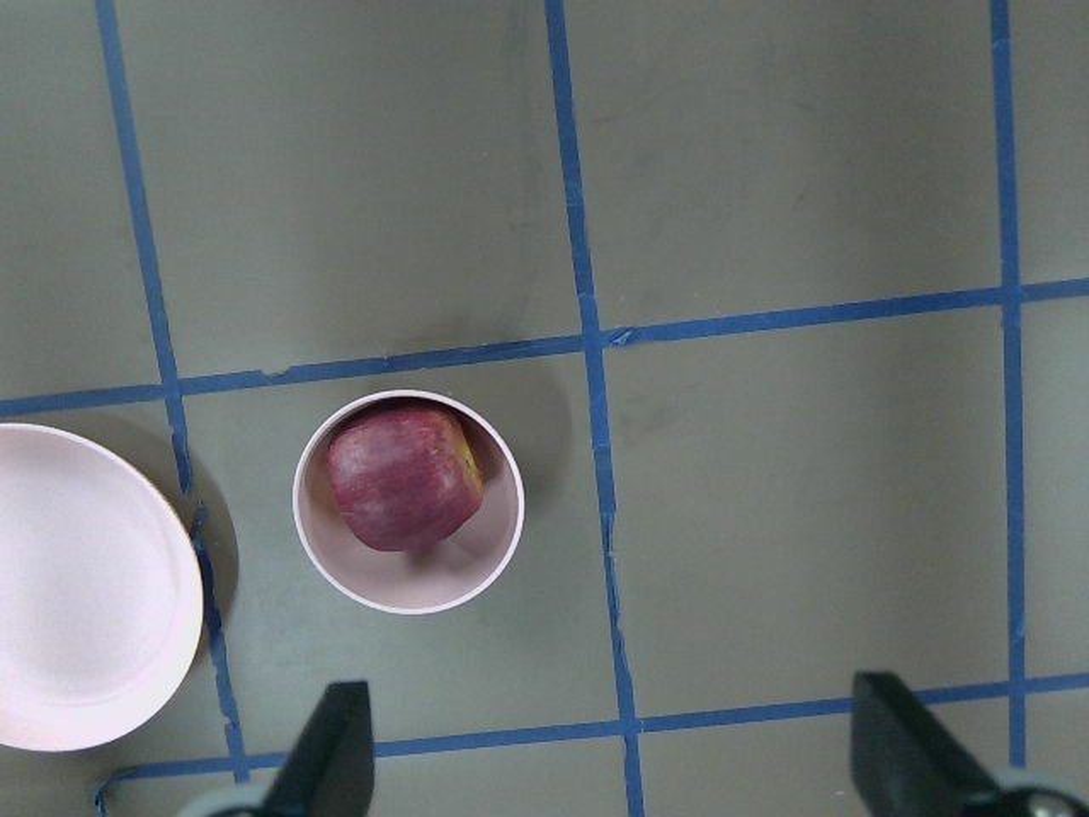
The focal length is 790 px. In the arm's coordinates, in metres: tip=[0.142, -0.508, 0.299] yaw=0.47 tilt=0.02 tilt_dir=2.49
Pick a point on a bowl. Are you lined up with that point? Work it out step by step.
Bowl: pixel (433, 579)
Going straight down, the gripper lands at: (577, 465)
Offset right in the picture ≈ -0.082 m
Offset up in the picture ≈ -0.057 m
Picture right, in the arm's axes = (cos(yaw), sin(yaw)) = (cos(0.47), sin(0.47)) = (0.892, 0.453)
Picture up, in the arm's axes = (-sin(yaw), cos(yaw)) = (-0.453, 0.892)
Move = offset right × picture right + offset up × picture up = -0.082 × (0.892, 0.453) + (-0.057) × (-0.453, 0.892) = (-0.047, -0.088) m
Goal = tip + move = (0.142, -0.508) + (-0.047, -0.088) = (0.095, -0.596) m
Distance to move = √((-0.047)² + (-0.088)²) = 0.100 m
Lined up (within 0.02 m)? 0.100 ≥ 0.02, so no
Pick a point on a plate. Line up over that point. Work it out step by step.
Plate: pixel (99, 574)
Going straight down, the gripper lands at: (577, 465)
Offset right in the picture ≈ -0.283 m
Offset up in the picture ≈ -0.057 m
Picture right, in the arm's axes = (cos(yaw), sin(yaw)) = (cos(0.47), sin(0.47)) = (0.892, 0.453)
Picture up, in the arm's axes = (-sin(yaw), cos(yaw)) = (-0.453, 0.892)
Move = offset right × picture right + offset up × picture up = -0.283 × (0.892, 0.453) + (-0.057) × (-0.453, 0.892) = (-0.227, -0.179) m
Goal = tip + move = (0.142, -0.508) + (-0.227, -0.179) = (-0.085, -0.687) m
Distance to move = √((-0.227)² + (-0.179)²) = 0.289 m
Lined up to begin with (within 0.02 m)? 0.289 ≥ 0.02, so no
